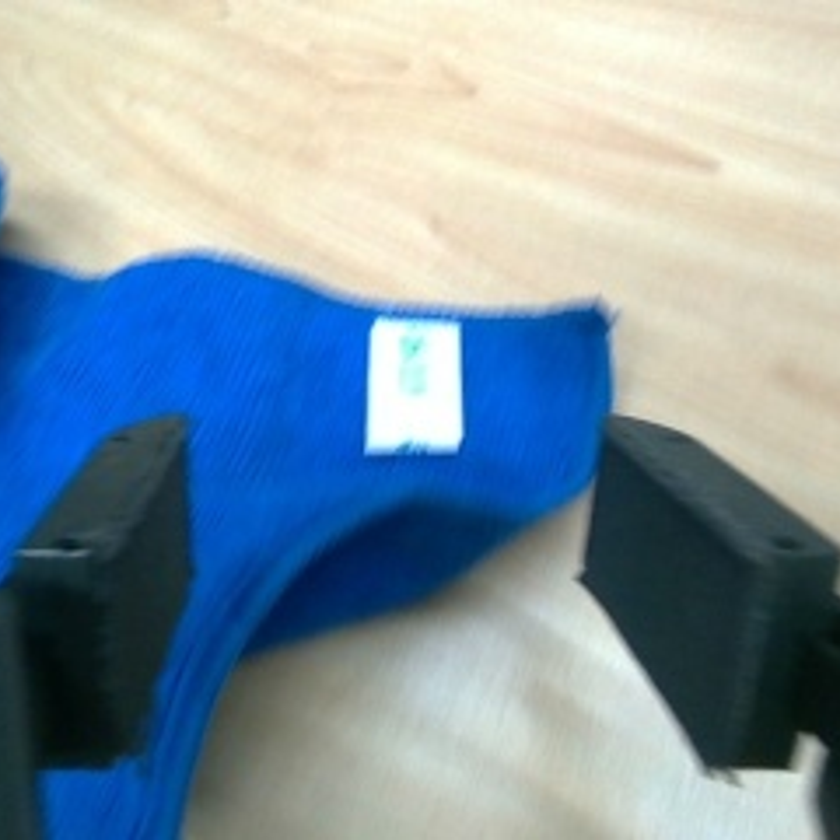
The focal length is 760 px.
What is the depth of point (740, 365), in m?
0.169
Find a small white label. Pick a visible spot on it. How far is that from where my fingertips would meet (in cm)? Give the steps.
Where the fingertips would meet: pixel (387, 463), depth ~ 11.2 cm
Small white label: pixel (414, 393), depth ~ 17.6 cm
Ahead = object depth - fingertip depth = 17.6 - 11.2 = 6.4 cm
Right of the fingertips ~ 1.1 cm
Down from the fingertips ~ -1.2 cm
Total distance = sqrt(ahead**2 + right**2 + down**2) = sqrt(6.4**2 + 1.1**2 + (-1.2)**2) = 6.6 cm
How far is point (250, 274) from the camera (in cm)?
19.3
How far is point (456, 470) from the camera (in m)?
0.165
